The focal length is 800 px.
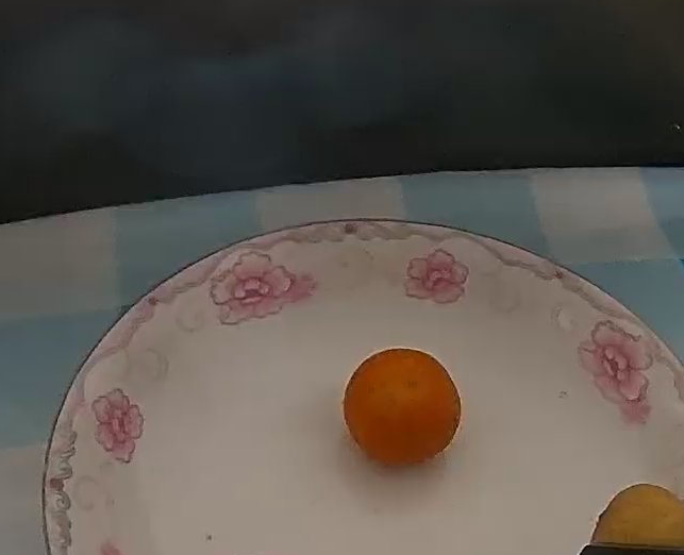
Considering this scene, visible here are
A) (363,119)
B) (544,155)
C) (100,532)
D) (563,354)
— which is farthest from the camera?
(544,155)

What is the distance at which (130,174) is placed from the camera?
296mm

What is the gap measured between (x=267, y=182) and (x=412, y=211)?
0.06 meters

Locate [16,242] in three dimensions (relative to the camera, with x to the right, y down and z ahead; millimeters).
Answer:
(-124, -17, 290)

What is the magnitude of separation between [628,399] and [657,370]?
0.042 feet

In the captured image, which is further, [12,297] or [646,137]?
[646,137]

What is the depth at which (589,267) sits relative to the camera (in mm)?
303

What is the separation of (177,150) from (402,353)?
0.420 feet

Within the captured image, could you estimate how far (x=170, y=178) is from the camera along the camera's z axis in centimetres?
30.2

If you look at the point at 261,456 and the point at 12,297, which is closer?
the point at 261,456

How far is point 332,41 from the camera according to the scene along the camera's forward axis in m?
0.28

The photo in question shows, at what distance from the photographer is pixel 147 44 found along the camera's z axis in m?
0.26

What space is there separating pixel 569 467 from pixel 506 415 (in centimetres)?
2.5

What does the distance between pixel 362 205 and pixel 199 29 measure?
9.5cm

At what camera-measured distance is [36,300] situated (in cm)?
27.2

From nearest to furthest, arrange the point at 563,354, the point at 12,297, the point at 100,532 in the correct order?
the point at 100,532, the point at 563,354, the point at 12,297

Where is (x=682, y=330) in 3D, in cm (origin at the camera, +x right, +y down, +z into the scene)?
(12.9, 1.5, 28.2)

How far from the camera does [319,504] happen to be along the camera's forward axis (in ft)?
0.69

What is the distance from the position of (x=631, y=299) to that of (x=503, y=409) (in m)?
0.09

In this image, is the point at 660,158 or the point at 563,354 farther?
the point at 660,158

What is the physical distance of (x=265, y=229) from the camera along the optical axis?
0.984 feet

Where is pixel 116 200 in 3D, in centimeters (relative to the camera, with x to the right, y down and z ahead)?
(-8.7, -3.2, 30.3)

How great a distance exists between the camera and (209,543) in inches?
7.74
